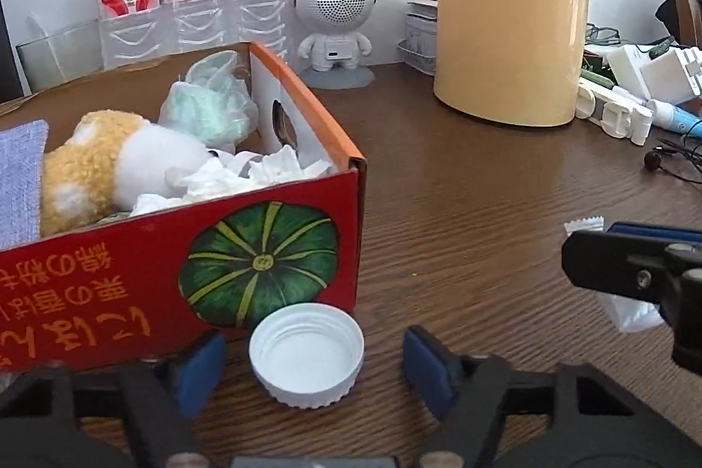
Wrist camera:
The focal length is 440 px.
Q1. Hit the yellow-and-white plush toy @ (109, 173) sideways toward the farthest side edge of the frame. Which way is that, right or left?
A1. Right.

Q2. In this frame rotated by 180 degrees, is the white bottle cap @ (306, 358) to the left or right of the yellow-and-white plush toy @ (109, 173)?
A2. Left.

